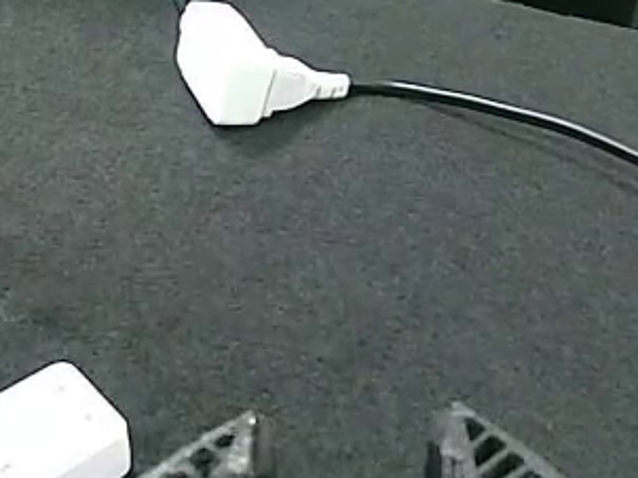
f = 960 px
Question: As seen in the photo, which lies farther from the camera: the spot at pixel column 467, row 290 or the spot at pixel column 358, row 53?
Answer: The spot at pixel column 358, row 53

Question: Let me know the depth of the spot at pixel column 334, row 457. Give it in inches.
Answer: 9.4 inches

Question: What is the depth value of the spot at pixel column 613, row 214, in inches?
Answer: 12.3 inches

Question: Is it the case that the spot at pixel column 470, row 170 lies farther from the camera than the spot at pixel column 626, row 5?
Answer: No

